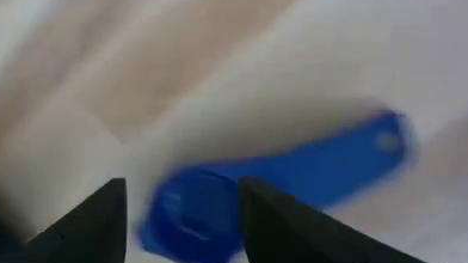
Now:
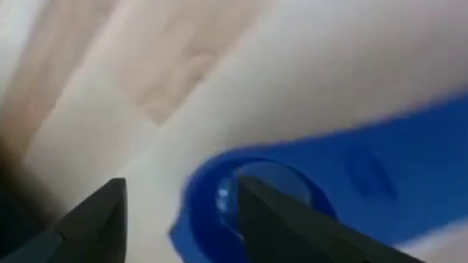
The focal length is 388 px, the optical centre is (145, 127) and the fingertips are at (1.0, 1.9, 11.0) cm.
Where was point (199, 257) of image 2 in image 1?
[156, 246]
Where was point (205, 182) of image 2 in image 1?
[162, 189]
